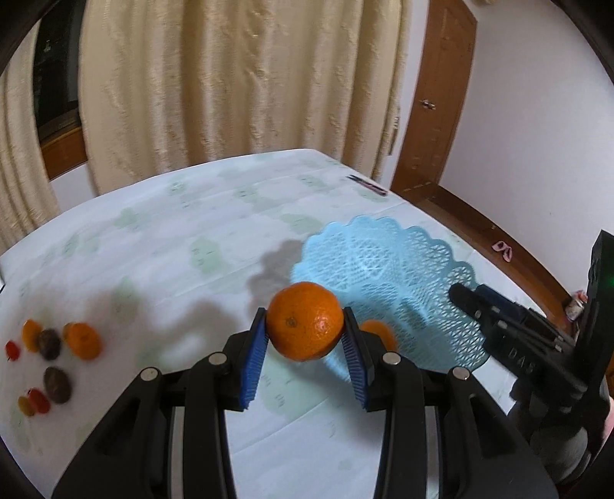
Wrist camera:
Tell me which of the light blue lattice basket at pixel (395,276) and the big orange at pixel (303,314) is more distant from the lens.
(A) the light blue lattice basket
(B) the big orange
A
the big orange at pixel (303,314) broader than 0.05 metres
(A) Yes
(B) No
B
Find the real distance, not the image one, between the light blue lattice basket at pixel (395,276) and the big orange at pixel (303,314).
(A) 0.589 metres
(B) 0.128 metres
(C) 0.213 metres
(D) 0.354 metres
C
